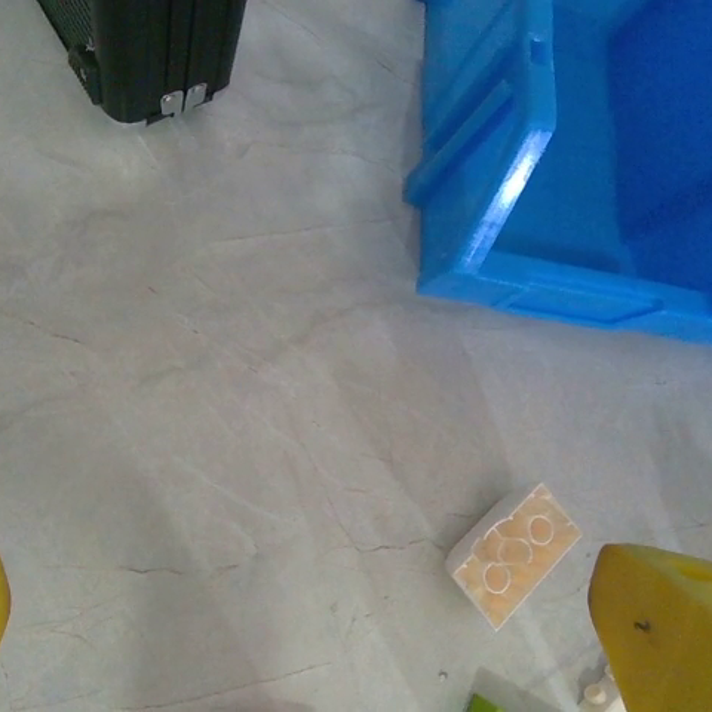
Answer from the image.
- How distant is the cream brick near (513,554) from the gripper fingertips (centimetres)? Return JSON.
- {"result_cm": 20.6}
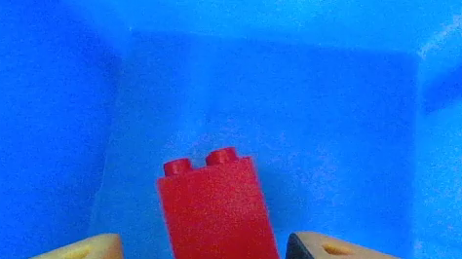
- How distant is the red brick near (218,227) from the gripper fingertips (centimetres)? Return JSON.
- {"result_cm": 3.0}
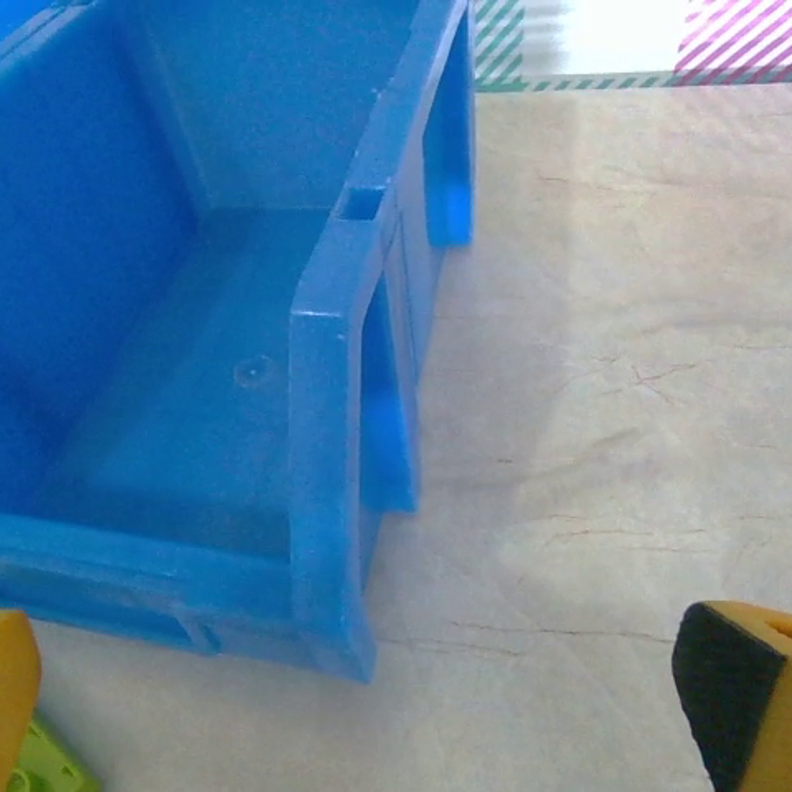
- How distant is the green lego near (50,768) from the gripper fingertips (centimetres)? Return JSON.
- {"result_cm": 12.5}
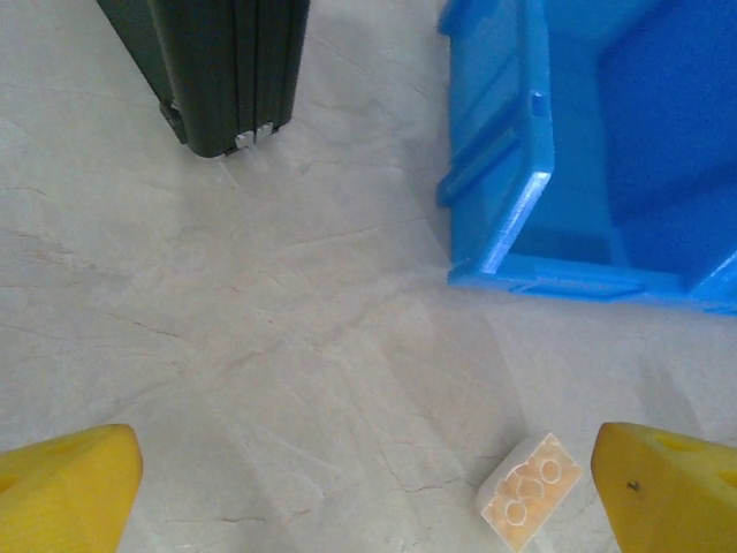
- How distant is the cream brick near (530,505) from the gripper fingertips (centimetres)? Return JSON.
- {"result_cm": 21.1}
